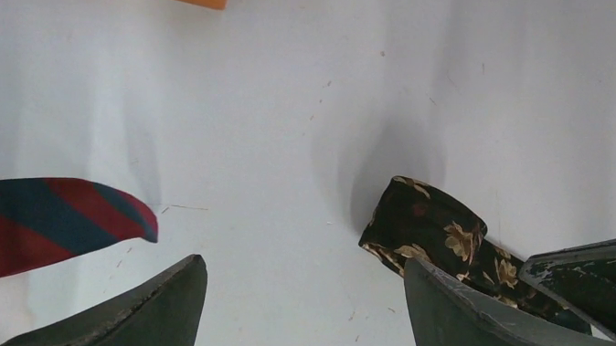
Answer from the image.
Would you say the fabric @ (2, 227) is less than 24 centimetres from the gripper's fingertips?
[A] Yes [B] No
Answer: [A] Yes
